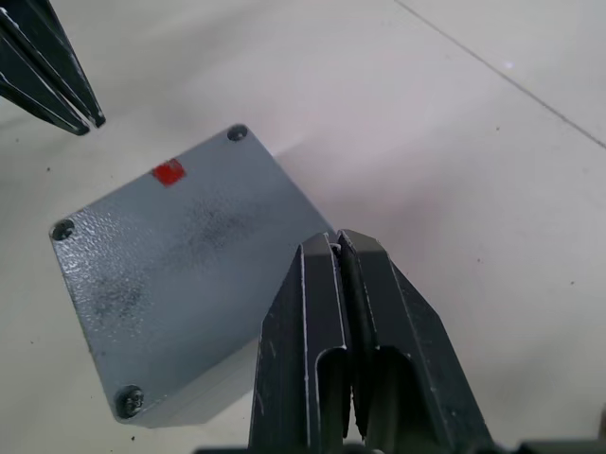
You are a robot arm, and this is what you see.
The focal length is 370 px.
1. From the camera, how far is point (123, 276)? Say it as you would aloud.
Four inches
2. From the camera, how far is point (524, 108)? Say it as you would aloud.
Eight inches
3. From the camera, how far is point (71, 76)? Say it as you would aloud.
Five inches
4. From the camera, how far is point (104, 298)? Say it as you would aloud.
Four inches
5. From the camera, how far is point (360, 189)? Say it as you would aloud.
Seven inches
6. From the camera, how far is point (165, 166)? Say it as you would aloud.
Five inches
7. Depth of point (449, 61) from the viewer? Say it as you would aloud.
Nine inches
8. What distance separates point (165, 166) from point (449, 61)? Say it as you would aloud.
Seven inches
